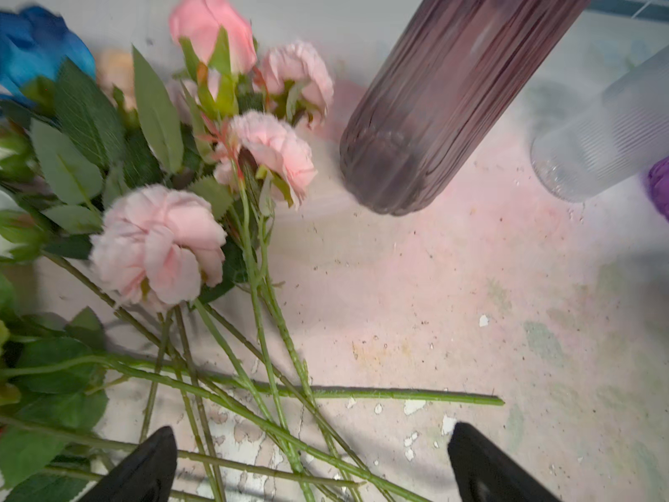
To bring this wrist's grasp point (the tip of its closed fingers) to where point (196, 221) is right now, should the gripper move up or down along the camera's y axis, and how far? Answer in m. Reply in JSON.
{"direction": "up", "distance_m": 0.072}

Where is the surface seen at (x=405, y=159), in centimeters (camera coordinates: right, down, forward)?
(5.2, -6.3, 21.9)

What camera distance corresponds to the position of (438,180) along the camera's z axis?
233 millimetres

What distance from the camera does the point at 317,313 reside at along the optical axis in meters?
0.231

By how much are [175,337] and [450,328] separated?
0.757ft

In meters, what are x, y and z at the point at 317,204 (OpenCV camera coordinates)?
(-0.017, -0.038, 0.257)

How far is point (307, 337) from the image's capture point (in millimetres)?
224

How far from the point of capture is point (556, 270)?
30.7 cm

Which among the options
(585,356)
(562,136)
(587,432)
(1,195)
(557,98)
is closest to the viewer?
(1,195)

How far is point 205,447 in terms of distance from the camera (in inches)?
7.31

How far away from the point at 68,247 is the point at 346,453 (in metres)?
0.239

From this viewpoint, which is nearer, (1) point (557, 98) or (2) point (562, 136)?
(2) point (562, 136)

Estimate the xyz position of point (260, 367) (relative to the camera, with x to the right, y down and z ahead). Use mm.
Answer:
(-58, 84, 209)

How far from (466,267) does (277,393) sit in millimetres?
203

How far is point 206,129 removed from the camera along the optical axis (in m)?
0.188

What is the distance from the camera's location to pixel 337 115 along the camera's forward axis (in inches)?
11.35

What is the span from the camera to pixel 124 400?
181mm

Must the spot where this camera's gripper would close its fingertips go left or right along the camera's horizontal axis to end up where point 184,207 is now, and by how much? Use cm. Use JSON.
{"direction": "left", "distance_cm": 7.9}

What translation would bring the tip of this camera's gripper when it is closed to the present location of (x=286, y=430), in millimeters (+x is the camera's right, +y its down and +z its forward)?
(-26, 57, 89)

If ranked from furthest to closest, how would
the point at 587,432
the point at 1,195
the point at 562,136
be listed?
the point at 562,136 → the point at 587,432 → the point at 1,195

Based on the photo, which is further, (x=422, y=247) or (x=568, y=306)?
(x=568, y=306)

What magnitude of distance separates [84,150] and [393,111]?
0.209 m

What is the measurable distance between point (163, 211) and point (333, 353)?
0.156m

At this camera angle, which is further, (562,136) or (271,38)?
(562,136)

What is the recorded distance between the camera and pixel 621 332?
306mm

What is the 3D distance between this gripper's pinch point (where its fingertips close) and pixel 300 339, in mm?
133
